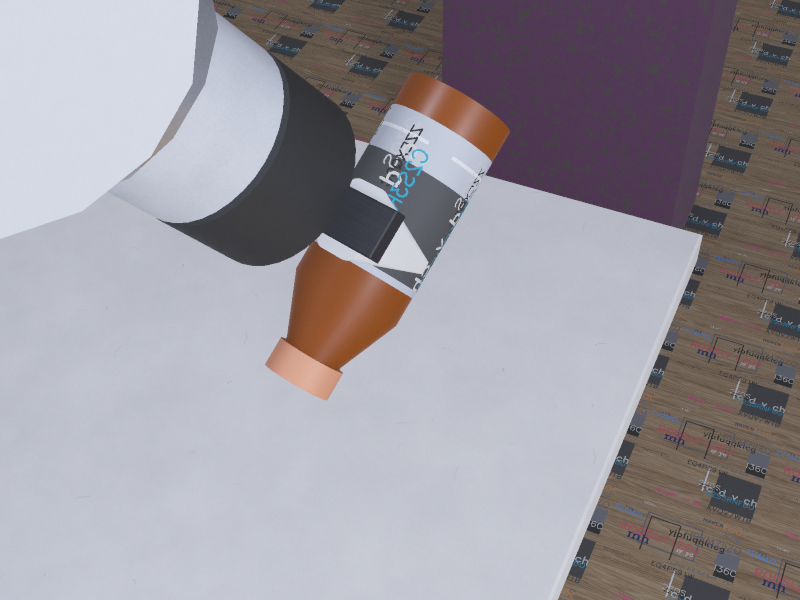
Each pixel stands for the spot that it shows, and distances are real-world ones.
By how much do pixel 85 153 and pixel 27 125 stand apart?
1.9cm

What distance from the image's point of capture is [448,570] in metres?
0.71

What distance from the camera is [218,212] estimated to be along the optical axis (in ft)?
1.33

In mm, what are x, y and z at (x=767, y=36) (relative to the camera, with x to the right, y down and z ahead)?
(798, -572, 2626)

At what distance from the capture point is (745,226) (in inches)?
86.38

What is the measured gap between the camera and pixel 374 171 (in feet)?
1.59

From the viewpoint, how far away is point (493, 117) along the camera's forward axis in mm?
486

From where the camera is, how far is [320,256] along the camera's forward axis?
487 mm

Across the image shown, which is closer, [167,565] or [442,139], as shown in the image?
[442,139]

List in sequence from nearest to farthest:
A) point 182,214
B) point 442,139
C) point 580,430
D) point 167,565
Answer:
point 182,214 < point 442,139 < point 167,565 < point 580,430

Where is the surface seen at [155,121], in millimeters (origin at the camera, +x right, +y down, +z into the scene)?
(-66, -49, 329)

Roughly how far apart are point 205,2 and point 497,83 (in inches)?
64.09

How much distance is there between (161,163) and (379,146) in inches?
5.26

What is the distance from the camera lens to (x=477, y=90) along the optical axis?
1.98 m

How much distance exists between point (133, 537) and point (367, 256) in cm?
38.6

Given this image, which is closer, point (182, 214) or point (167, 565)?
point (182, 214)

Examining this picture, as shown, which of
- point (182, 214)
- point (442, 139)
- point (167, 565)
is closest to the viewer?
point (182, 214)

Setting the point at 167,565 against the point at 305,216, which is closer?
the point at 305,216

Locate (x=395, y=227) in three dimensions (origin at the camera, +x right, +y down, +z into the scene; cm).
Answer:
(-0.2, -2.5, 41.8)

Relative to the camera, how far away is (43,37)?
297 millimetres

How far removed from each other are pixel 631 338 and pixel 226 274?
0.977ft

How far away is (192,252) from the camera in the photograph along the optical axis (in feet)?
2.99

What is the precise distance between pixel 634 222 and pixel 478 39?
3.439ft
